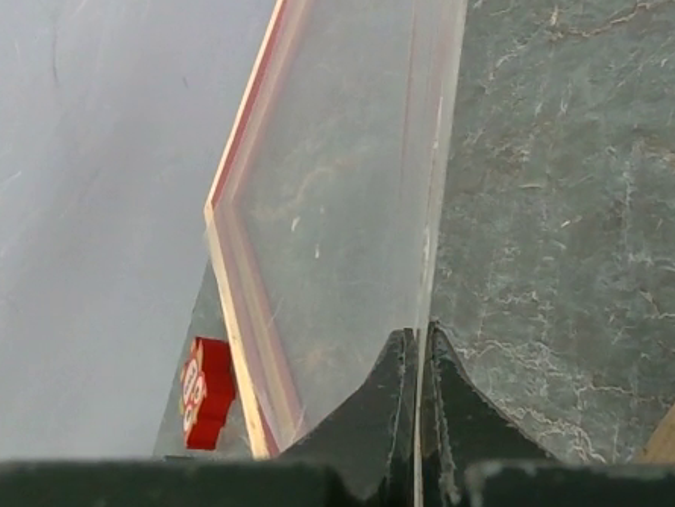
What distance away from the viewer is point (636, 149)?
16.2cm

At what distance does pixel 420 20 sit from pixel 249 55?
0.326 meters

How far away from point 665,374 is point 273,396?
0.730 ft

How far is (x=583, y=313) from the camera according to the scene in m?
0.167

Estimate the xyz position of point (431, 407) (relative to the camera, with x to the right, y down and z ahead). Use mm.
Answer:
(14, 23, 95)

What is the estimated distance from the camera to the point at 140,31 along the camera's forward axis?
578mm

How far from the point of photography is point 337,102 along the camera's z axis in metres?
0.373

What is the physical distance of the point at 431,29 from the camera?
29.6 cm

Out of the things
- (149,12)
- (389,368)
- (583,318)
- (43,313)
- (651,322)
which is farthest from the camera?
(43,313)

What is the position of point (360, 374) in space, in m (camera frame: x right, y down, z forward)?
(0.010, 0.051, 0.275)

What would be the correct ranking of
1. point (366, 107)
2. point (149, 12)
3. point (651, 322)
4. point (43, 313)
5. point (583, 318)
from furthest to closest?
point (43, 313), point (149, 12), point (366, 107), point (583, 318), point (651, 322)

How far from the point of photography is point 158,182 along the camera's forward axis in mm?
614

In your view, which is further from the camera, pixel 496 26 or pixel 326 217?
pixel 326 217

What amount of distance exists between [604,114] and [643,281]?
5.2 centimetres

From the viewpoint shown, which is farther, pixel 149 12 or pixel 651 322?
pixel 149 12

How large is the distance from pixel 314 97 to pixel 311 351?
0.537 feet

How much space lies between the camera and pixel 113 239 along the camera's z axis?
617 millimetres

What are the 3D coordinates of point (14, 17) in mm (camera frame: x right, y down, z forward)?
(-249, -184, 553)

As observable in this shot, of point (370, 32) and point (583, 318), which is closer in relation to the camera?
point (583, 318)

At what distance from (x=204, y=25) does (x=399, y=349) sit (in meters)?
0.527

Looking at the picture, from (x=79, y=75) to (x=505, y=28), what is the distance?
0.441 metres

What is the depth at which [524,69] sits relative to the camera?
0.216m

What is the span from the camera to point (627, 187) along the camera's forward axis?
163mm
